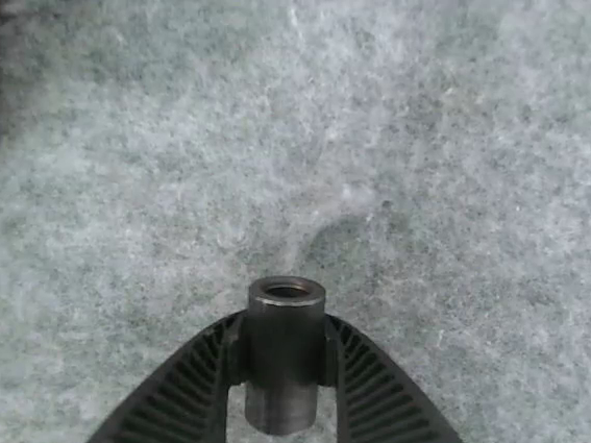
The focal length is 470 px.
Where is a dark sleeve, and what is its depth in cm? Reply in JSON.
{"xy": [284, 360], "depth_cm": 11.0}
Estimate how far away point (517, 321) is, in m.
0.141
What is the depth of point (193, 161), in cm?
13.2
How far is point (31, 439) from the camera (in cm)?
12.8
